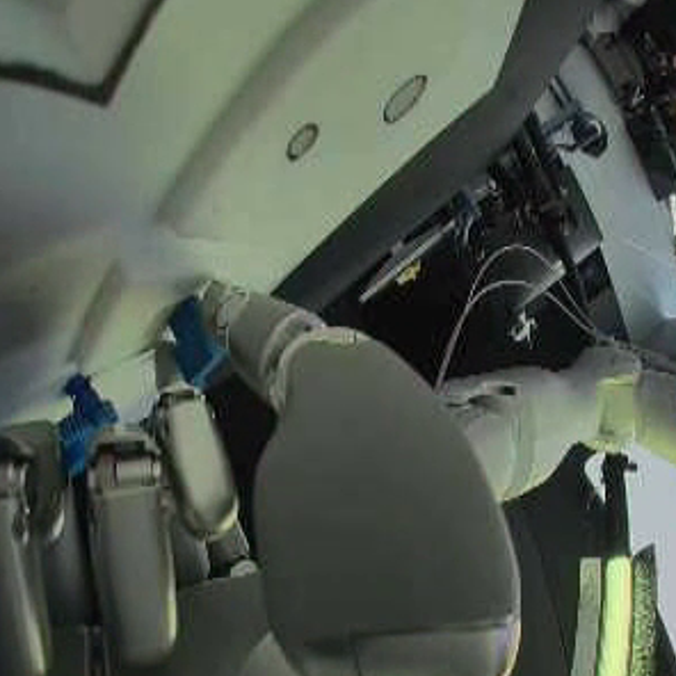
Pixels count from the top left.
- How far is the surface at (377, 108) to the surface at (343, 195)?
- 0.063 metres.
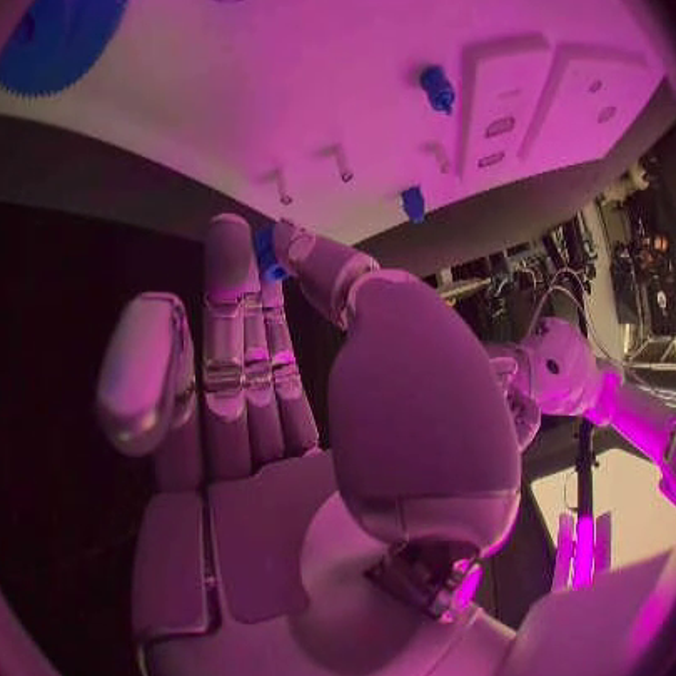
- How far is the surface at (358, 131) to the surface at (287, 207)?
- 0.079 metres.
